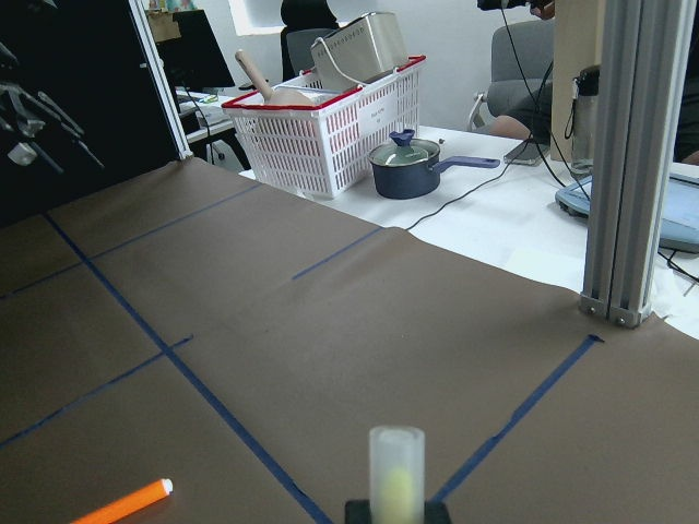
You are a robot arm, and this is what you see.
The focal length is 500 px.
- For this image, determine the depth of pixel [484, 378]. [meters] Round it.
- It's 0.53 metres away.
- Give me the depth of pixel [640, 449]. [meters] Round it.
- It's roughly 0.43 metres from the lens.
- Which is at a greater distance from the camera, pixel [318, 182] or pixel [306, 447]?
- Pixel [318, 182] is further away.
